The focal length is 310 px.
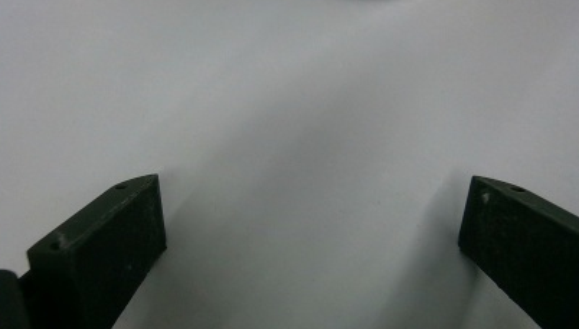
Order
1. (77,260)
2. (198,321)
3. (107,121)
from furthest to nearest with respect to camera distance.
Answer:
(107,121) → (198,321) → (77,260)

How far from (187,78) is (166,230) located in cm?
5.6

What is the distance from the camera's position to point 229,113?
0.112 meters

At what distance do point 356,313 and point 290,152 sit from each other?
0.054 metres

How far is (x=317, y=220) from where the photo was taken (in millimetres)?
100

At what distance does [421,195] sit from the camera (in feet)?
0.338

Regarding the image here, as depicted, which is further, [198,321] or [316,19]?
[316,19]

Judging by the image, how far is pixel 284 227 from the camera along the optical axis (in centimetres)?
9.9

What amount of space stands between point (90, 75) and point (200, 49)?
1.69 inches

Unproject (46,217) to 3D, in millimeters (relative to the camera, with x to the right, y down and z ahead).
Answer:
(-78, 17, 98)

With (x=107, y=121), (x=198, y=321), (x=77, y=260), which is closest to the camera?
(x=77, y=260)

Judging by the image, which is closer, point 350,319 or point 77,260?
point 77,260

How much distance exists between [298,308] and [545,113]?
11.1 centimetres

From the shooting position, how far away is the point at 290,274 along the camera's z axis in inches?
3.69

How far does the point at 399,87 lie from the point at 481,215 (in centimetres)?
5.7

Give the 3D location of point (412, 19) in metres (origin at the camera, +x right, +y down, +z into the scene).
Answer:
(0.050, -0.059, 0.128)

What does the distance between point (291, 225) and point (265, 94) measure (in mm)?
49

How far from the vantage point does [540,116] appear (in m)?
0.114

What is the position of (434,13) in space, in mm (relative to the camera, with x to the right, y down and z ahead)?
(60, -62, 129)

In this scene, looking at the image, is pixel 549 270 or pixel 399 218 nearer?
pixel 549 270

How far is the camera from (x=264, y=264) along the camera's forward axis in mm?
95

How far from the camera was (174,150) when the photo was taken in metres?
0.107

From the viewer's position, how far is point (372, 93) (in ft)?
0.381
